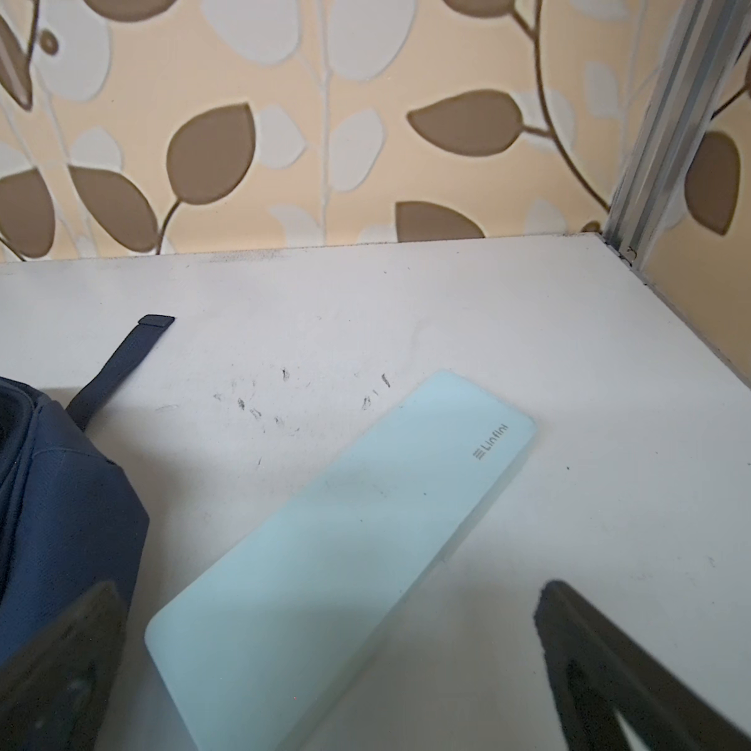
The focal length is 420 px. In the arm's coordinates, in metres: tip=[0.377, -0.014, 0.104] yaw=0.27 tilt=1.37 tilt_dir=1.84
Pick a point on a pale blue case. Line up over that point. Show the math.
Pale blue case: pixel (261, 643)
Where the gripper would land: (336, 730)
Gap right in the image ≈ -0.031 m
Gap up in the image ≈ 0.027 m
Image right, in the arm's axes = (cos(yaw), sin(yaw)) = (cos(0.27), sin(0.27)) = (0.964, 0.267)
Image up, in the arm's axes = (-sin(yaw), cos(yaw)) = (-0.267, 0.964)
Move = gap right · image right + gap up · image up = -0.031 · (0.964, 0.267) + 0.027 · (-0.267, 0.964) = (-0.037, 0.018) m
New position = tip + move = (0.377, -0.014) + (-0.037, 0.018) = (0.340, 0.004) m
Distance to move = √((-0.037)² + 0.018²) = 0.041 m
Lined up before moving (within 0.02 m)? 0.041 ≥ 0.02, so no
